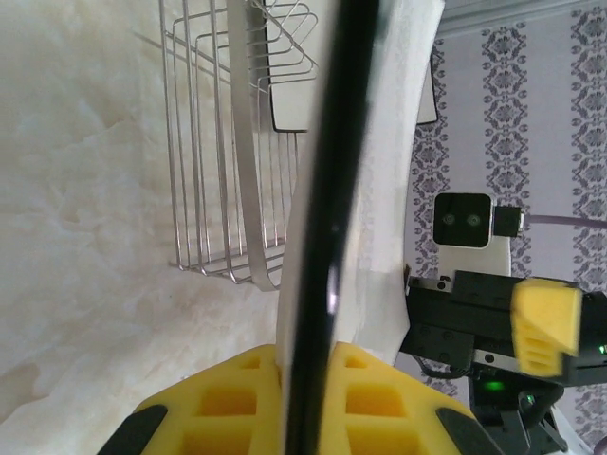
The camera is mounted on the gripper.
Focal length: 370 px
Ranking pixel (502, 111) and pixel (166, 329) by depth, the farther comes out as pixel (502, 111).
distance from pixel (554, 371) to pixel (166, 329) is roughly 0.283 m
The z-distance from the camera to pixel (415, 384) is 0.073 m.
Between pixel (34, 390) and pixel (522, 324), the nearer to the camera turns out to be pixel (522, 324).
